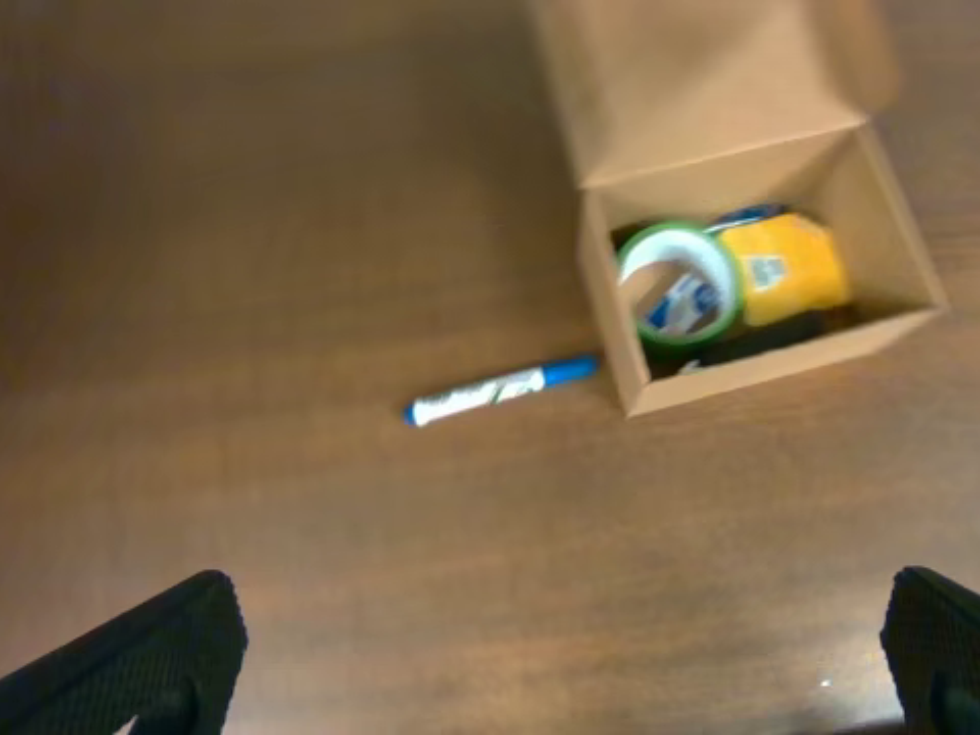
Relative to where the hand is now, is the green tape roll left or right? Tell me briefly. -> Right, I think.
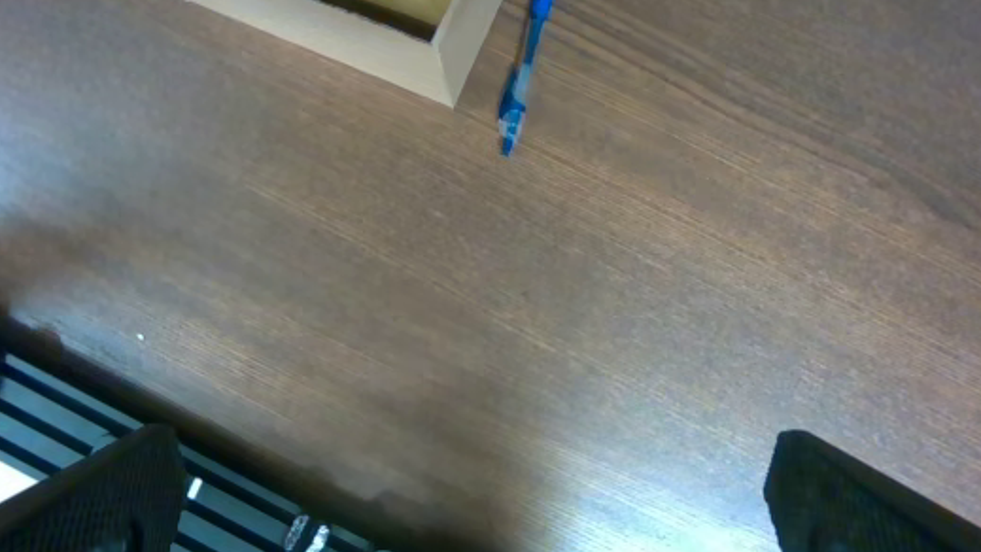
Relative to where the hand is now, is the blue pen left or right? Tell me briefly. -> Right, I think.
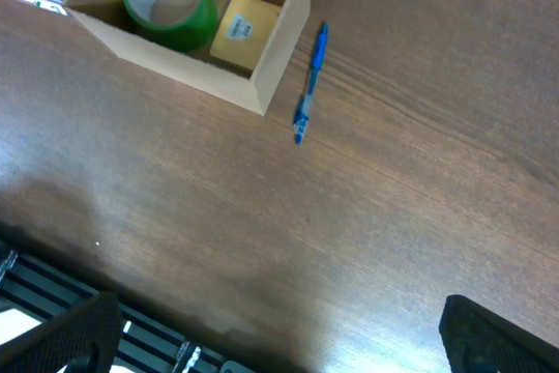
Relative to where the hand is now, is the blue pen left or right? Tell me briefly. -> Right, I think.
